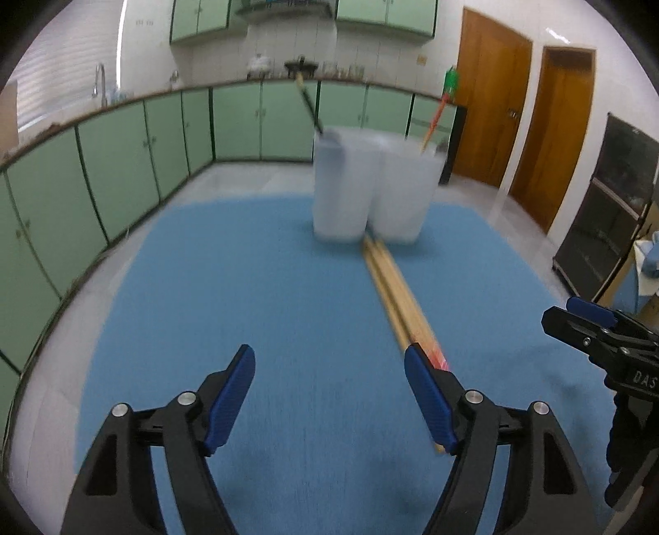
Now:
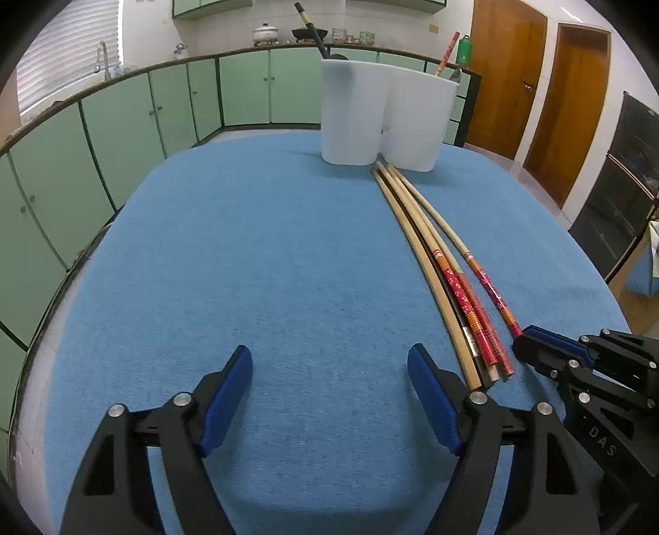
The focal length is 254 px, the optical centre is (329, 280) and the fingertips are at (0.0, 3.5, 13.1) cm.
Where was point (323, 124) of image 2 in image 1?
[316, 198]
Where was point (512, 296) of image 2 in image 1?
[482, 365]
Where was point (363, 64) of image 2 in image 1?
[354, 149]
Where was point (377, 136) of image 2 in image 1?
[365, 211]
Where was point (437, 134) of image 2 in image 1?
[422, 206]
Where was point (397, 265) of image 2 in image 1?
[379, 348]
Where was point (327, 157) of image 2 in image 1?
[318, 227]
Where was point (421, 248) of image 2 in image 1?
[403, 332]
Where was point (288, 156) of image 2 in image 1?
[281, 227]
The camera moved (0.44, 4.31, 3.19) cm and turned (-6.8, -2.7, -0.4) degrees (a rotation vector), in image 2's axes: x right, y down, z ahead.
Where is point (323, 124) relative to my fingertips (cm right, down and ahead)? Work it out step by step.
Match in image 1: (316, 198)
Lens distortion: too large to triangulate
Depth by eye ≈ 23.0 cm
Right of the camera ≈ -0.6 cm
Down from the camera ≈ -16.3 cm
From the fingertips = (right, down, depth) − fingertips = (-0.6, -16.3, 23.0) − (0.0, 3.5, 13.1) = (-0.6, -19.8, 9.9) cm
Between the fingers? no
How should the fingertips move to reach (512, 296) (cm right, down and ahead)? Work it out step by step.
Match in image 1: (482, 365)
Lens distortion: too large to triangulate
Depth by eye ≈ 15.5 cm
Right of the camera ≈ 14.0 cm
Down from the camera ≈ 1.3 cm
From the fingertips = (right, down, depth) − fingertips = (14.0, 1.3, 15.5) − (0.0, 3.5, 13.1) = (14.0, -2.2, 2.4) cm
Between the fingers? no
